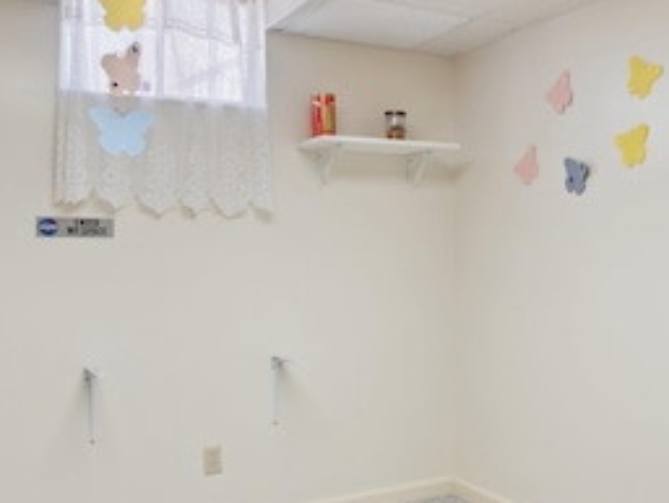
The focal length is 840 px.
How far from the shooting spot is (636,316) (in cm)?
307

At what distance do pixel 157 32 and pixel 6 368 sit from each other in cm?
144

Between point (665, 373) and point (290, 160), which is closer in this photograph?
point (665, 373)

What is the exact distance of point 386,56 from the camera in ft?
13.5

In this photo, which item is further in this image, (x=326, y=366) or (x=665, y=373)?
(x=326, y=366)

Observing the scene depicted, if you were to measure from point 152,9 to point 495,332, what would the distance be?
205cm

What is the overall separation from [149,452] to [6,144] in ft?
4.43

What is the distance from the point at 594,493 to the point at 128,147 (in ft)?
7.72

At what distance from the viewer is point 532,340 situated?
3.66m

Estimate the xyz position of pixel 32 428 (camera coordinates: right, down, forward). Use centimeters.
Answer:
(-114, 69, 348)

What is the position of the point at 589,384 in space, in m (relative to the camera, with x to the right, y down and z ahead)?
(1.05, 0.54, 3.31)

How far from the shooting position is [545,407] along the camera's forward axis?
141 inches

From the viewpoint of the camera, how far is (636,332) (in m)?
3.07

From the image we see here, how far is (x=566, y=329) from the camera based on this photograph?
11.3ft

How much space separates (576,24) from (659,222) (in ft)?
3.11

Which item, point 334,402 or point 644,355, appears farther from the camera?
point 334,402

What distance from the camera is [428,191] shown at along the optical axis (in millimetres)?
4189

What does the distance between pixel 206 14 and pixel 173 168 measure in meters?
0.65

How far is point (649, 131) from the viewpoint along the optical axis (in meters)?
3.00

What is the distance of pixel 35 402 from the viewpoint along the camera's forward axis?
11.4ft

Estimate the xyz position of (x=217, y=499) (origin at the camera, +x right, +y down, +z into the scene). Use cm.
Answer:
(-48, 107, 375)
